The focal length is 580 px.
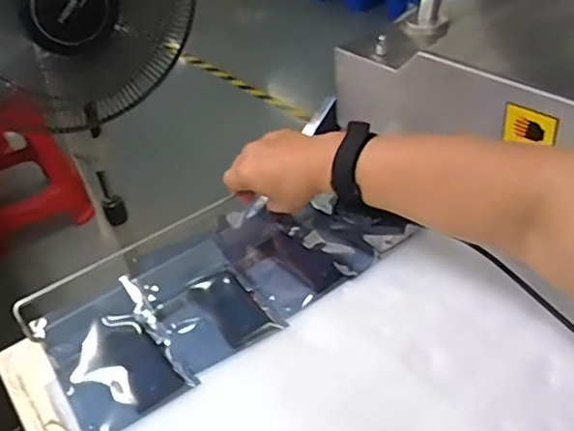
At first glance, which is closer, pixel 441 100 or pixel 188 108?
pixel 441 100

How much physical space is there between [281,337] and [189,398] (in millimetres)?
95

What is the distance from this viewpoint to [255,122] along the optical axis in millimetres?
2613

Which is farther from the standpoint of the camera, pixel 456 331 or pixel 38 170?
pixel 38 170

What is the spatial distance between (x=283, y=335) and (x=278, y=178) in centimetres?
14.8

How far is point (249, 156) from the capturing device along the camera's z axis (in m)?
0.577

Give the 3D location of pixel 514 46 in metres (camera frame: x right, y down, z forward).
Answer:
(0.399, -0.296, 1.011)

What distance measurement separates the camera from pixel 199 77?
8.456ft

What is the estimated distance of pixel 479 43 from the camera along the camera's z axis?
1.027m

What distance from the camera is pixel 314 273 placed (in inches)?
22.40

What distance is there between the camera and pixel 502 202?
15.82 inches

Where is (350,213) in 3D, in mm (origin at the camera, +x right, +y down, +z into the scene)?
(58, -2, 531)

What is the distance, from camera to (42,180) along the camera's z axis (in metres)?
2.044

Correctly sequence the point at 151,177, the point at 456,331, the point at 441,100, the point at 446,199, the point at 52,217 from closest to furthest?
1. the point at 446,199
2. the point at 456,331
3. the point at 441,100
4. the point at 52,217
5. the point at 151,177

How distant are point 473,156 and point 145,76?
74.3 centimetres

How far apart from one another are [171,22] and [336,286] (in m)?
0.596

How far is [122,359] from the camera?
49.3 cm

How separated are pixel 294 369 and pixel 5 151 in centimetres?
166.9

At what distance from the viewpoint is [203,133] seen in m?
2.610

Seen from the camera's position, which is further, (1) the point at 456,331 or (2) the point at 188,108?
(2) the point at 188,108

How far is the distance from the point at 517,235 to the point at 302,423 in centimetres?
21.2

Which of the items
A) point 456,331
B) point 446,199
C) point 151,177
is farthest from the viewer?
point 151,177

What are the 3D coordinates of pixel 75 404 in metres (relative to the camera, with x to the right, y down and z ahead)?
(-0.169, 0.151, 0.461)
